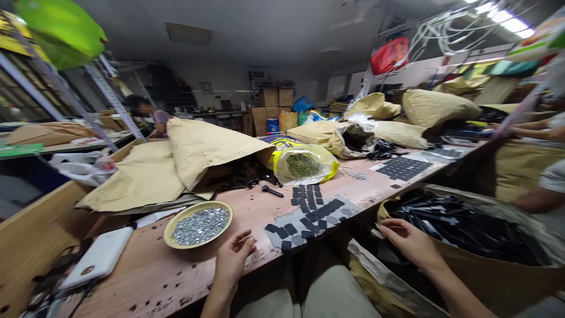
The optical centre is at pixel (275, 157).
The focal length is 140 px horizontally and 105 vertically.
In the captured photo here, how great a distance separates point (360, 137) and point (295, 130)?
20.06 inches

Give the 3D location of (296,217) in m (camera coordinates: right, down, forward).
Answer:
(0.068, 0.259, 0.453)

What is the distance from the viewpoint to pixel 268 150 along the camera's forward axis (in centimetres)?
67.7

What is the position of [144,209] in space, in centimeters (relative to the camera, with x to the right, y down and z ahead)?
(-44.0, 23.2, 46.4)

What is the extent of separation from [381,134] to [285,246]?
1162 mm

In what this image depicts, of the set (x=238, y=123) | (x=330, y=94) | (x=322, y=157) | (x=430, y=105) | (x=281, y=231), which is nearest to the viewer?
(x=281, y=231)

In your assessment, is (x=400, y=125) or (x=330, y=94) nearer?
(x=400, y=125)

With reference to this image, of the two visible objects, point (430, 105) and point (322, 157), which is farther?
point (430, 105)

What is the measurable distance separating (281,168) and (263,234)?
323 millimetres

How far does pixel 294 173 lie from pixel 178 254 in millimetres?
537

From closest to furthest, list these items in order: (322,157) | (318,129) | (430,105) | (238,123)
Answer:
(322,157), (318,129), (430,105), (238,123)

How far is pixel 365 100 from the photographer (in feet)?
4.423

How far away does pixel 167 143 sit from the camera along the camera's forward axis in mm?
842

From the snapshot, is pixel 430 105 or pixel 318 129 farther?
pixel 430 105

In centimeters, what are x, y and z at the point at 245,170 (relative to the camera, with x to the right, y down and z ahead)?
(-15.8, 9.1, 73.6)

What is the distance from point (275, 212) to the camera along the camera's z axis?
479mm

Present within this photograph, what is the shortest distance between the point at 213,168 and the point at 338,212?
0.622m

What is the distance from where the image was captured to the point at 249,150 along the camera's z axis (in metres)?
0.625

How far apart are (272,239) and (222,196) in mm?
291

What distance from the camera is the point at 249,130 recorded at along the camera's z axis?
9.617 ft

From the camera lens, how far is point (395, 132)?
3.446 ft

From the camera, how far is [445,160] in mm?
795

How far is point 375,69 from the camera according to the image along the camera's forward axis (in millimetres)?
1339
